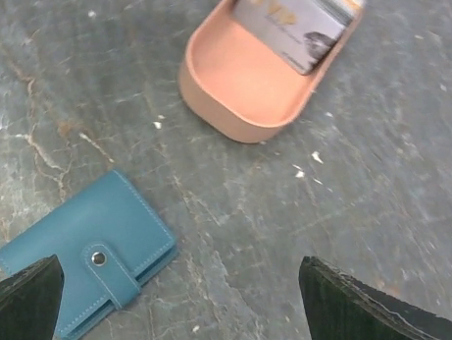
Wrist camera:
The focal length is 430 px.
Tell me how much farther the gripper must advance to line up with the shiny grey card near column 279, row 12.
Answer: about 10.9 inches
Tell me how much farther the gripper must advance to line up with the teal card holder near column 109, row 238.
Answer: about 3.6 inches
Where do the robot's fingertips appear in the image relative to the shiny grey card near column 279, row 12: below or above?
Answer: below
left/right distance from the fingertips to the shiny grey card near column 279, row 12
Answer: right by 3.2 inches
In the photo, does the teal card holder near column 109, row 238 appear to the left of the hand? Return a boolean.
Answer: true
